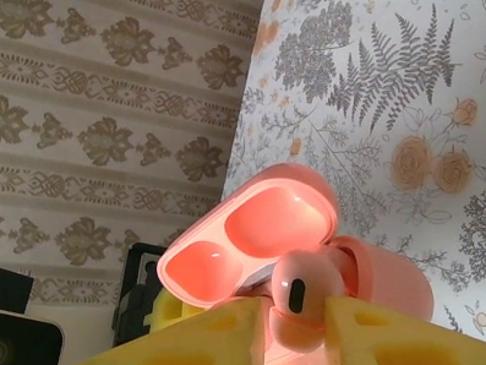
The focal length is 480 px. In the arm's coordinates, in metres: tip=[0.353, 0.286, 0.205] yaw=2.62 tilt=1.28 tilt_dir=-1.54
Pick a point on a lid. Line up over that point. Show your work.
Lid: pixel (280, 212)
Spot straight below the gripper: (294, 317)
Error right in the image ≈ -0.002 m
Error up in the image ≈ 0.022 m
Image right, in the arm's axes = (cos(yaw), sin(yaw)) = (cos(2.62), sin(2.62)) = (-0.867, 0.498)
Image up, in the arm's axes = (-sin(yaw), cos(yaw)) = (-0.498, -0.867)
Move = error right × image right + error up × image up = -0.002 × (-0.867, 0.498) + 0.022 × (-0.498, -0.867) = (-0.009, -0.020) m
Target = tip + move = (0.353, 0.286) + (-0.009, -0.020) = (0.344, 0.266) m
Length of the move = √((-0.009)² + (-0.020)²) = 0.022 m
Lined up before the move (within 0.02 m)? 0.022 ≥ 0.02, so no
